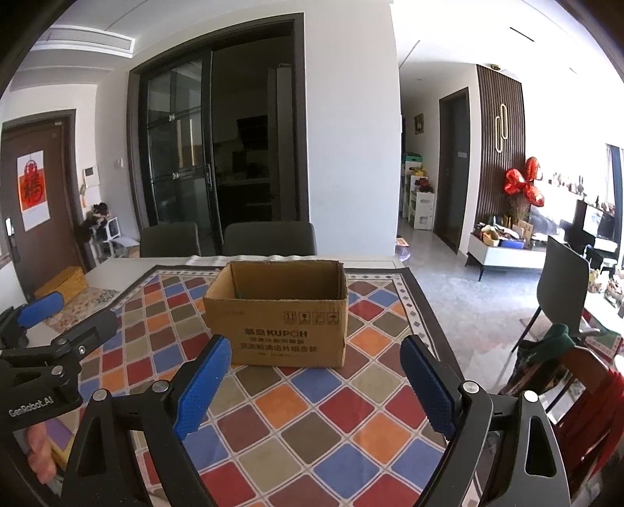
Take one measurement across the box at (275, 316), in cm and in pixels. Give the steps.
True size ≈ 20.2 cm
Opposite edges: (275, 261), (275, 366)
Apparent size = 366 - 261 = 105 px
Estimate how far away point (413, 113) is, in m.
3.542
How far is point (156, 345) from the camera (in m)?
0.445
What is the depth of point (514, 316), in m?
1.498
